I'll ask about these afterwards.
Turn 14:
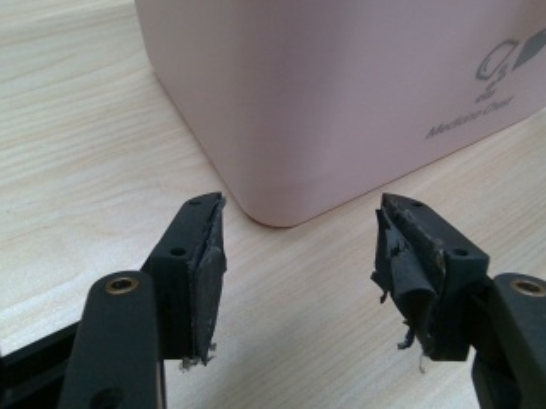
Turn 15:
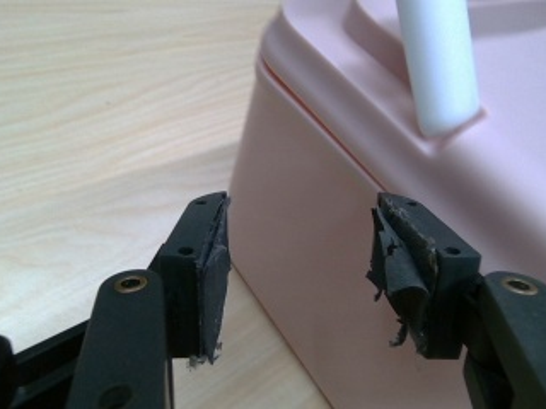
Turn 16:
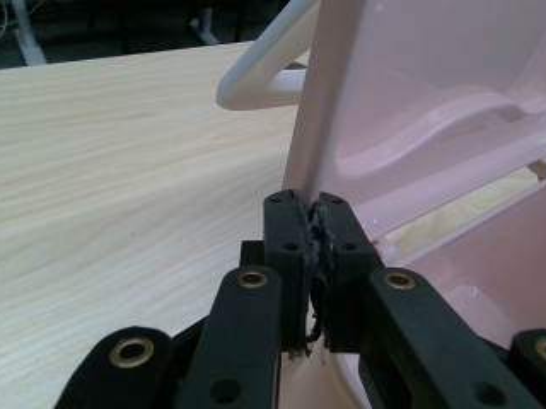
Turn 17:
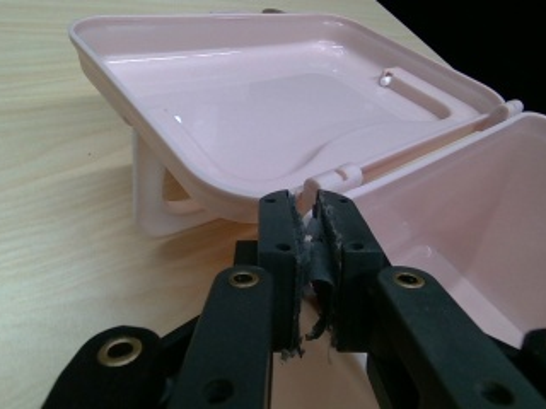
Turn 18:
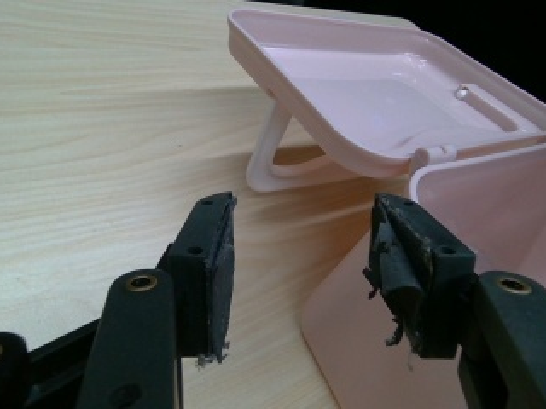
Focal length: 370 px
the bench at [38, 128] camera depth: 25.9 cm
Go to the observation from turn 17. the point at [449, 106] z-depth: 24.0 cm
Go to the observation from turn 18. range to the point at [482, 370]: 6.9 cm
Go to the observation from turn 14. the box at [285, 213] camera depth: 15.3 cm
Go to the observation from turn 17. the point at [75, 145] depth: 24.8 cm
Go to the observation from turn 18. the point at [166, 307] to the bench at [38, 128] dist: 25.5 cm
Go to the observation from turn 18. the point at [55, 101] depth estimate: 27.9 cm
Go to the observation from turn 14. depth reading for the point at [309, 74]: 9.8 cm
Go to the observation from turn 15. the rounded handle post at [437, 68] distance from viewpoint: 11.6 cm
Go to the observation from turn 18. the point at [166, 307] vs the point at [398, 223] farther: The point at [398, 223]
